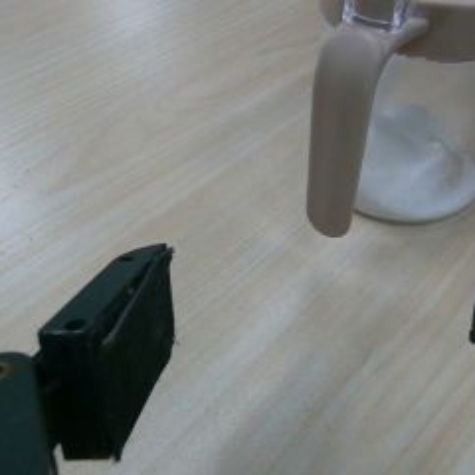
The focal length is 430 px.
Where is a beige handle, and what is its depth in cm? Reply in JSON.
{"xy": [359, 46], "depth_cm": 11.1}
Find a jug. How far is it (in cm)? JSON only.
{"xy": [418, 123], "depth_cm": 15.5}
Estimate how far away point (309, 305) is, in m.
0.163
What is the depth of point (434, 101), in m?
0.147
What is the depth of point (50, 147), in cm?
22.9
